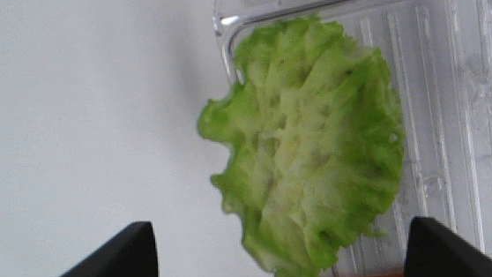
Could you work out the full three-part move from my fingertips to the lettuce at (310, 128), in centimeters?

1.2 cm to the right / 1.8 cm up / 5.1 cm forward

